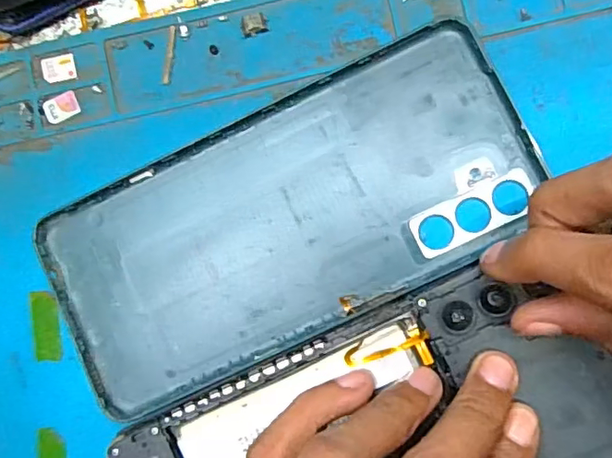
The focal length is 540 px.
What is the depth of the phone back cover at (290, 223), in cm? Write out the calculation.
Opposite edges: (72, 335), (517, 114)
Physical size ≈ 16.5 cm
Size in pixels = √((517 − 72)² + (335 − 114)²) = 497 px
Distance from the camera = focal length × physical size ÷ size in pixels = 540 × 16.5 ÷ 497 = 17.9 cm
